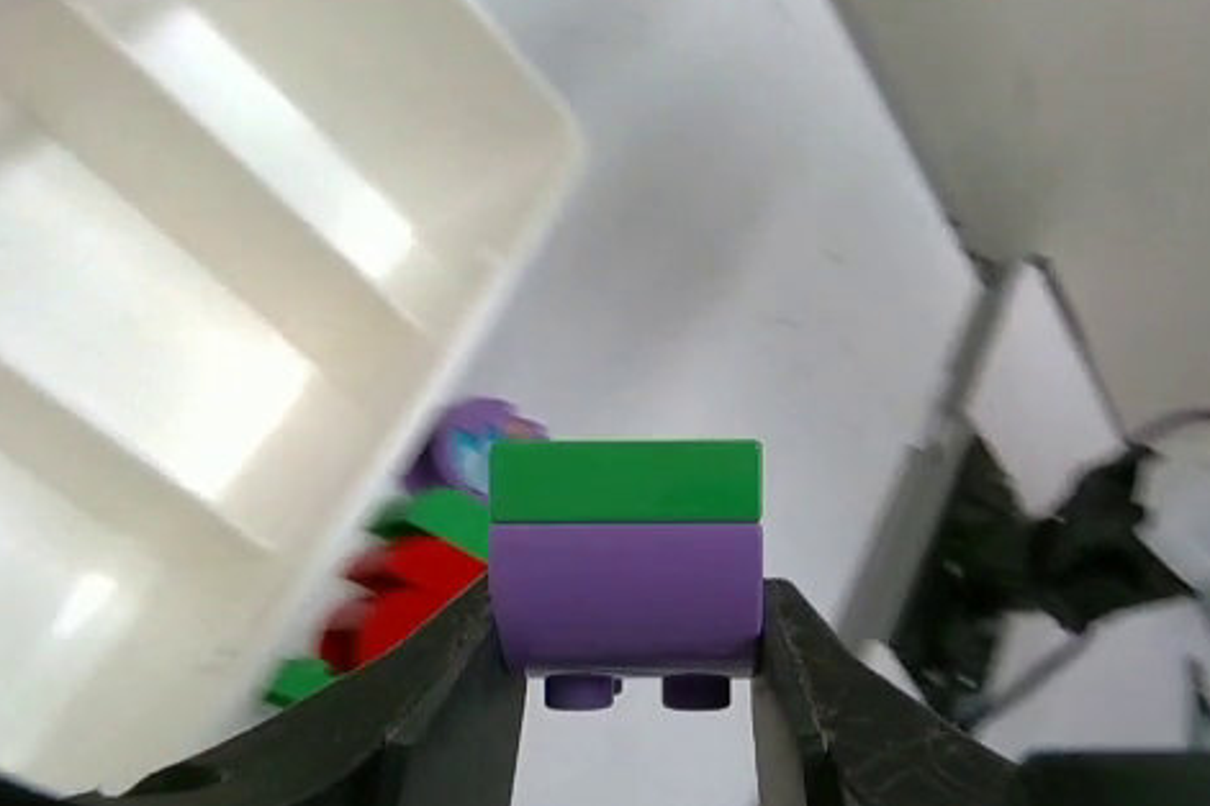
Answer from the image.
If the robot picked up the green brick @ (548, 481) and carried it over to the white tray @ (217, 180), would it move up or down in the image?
up

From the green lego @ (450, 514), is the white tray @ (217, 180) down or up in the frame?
up

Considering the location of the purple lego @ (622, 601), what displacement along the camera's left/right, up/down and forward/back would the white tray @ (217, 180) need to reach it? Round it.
right by 13 centimeters; down by 10 centimeters; back by 17 centimeters

